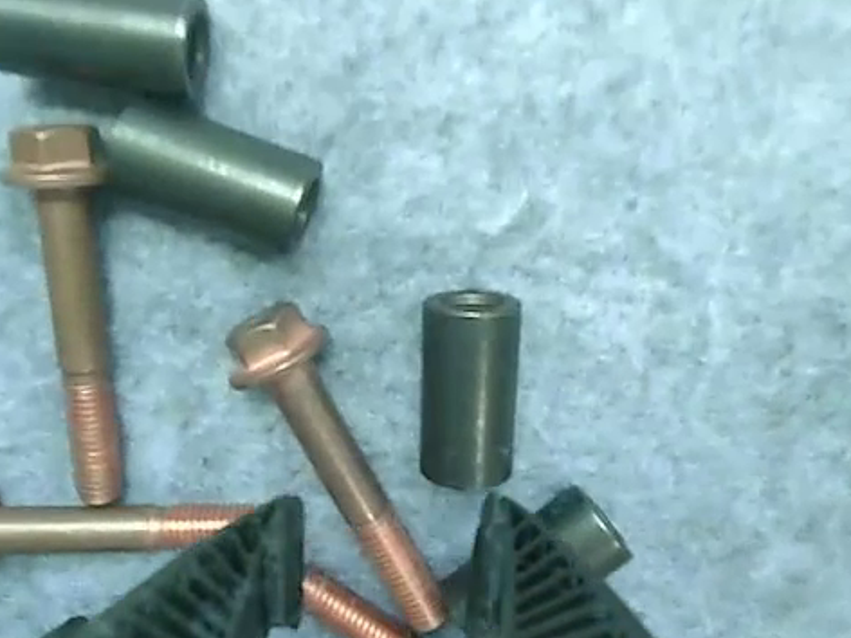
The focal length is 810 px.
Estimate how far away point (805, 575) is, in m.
0.16
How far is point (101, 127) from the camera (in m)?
0.15
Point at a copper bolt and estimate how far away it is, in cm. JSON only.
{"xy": [58, 166], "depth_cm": 14.0}
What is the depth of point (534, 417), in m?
0.16
